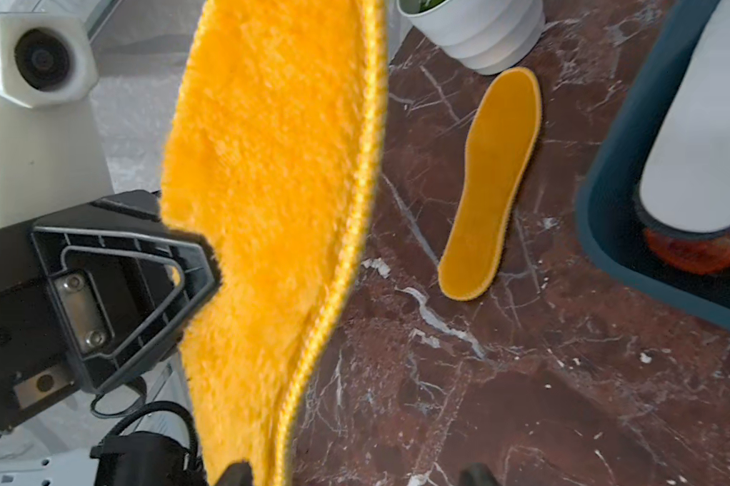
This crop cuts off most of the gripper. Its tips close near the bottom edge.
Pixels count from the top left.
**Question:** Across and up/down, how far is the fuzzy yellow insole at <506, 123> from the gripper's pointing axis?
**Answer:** It's 15.0 centimeters to the right and 5.4 centimeters down in the gripper's frame.

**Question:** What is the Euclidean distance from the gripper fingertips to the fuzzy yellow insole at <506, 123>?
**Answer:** 42.8 centimeters from the fingertips.

